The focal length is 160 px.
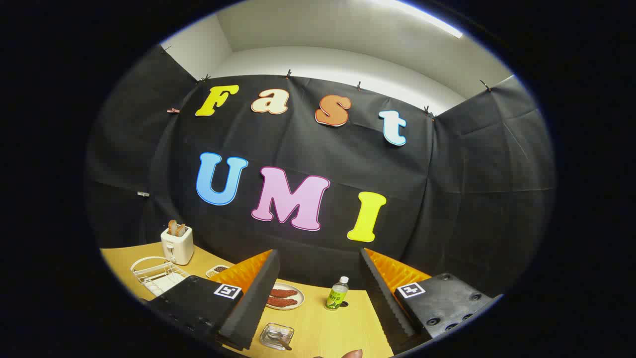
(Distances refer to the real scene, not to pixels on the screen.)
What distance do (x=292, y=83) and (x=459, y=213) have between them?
51.45 inches

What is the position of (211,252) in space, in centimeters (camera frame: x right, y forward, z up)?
(-63.7, 70.3, -44.6)

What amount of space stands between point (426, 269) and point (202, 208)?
129.3cm

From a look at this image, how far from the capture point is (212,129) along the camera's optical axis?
0.760 m

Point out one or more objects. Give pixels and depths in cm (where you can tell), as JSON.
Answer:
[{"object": "green-labelled bottle", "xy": [338, 293], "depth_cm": 44.8}, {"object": "table", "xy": [323, 328]}, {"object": "toaster", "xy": [177, 244]}, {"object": "small tray", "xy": [217, 270]}]

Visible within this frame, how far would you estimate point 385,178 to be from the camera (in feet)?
2.724

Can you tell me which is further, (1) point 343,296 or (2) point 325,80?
(2) point 325,80

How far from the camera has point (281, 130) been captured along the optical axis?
0.799 meters

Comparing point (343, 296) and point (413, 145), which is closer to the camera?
point (343, 296)

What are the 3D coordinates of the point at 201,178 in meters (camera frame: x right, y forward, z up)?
(-0.674, 0.733, 0.046)

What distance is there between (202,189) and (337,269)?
2.908ft

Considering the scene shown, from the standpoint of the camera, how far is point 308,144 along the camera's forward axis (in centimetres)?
80.5

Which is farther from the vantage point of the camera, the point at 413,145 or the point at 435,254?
the point at 413,145

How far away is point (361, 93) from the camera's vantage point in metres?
0.871

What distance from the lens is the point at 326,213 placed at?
78.0 centimetres

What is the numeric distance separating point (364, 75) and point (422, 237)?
1.333m

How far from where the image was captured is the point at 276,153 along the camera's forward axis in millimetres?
787

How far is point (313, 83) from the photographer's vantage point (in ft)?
2.769
